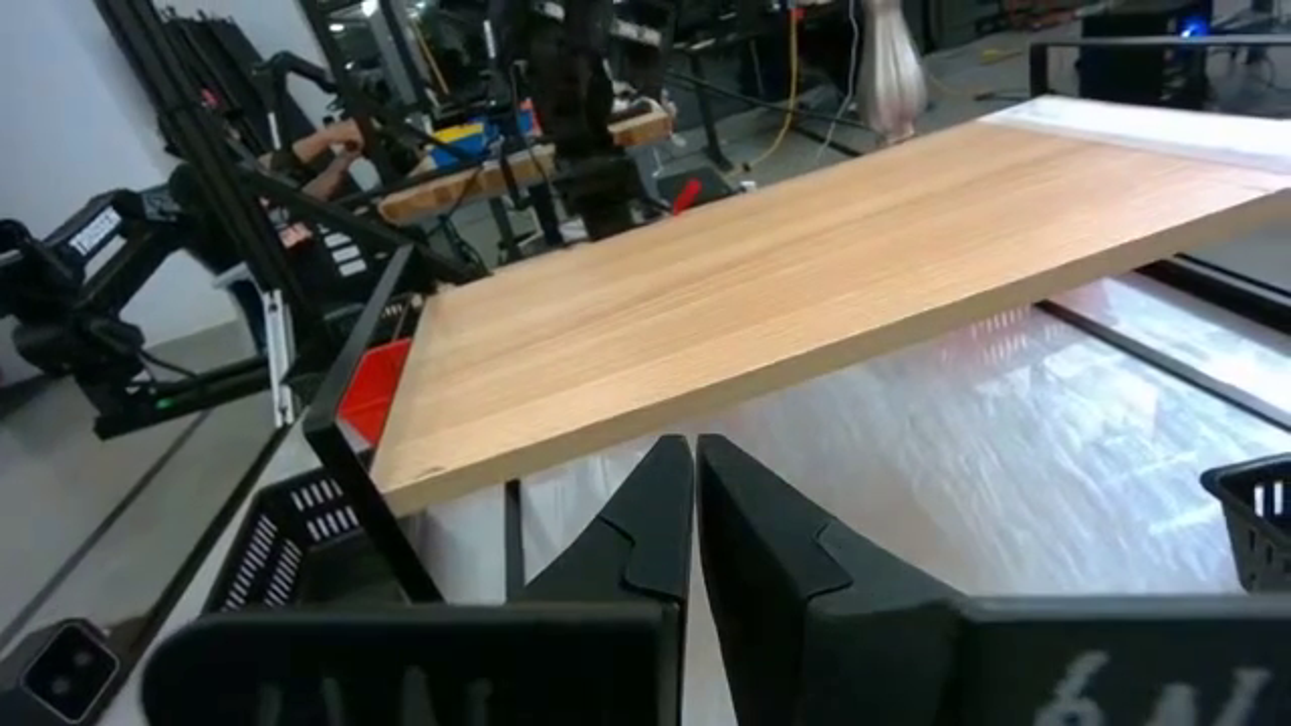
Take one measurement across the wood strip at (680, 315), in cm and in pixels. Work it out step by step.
Real size ≈ 33.6 cm
Endpoints: (392, 413), (1160, 154)
Size in pixels = √((1160 - 392)² + (413 - 154)²) = 810 px
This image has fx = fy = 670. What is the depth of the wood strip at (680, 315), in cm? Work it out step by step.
Depth = focal length × real size / size in pixels = 670 × 33.6 / 810 = 27.8 cm
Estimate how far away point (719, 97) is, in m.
3.579
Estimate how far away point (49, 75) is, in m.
2.944
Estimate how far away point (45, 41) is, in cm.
290.3
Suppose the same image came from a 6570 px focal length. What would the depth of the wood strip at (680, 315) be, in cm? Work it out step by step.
Depth = focal length × real size / size in pixels = 6570 × 33.6 / 810 = 272.5 cm
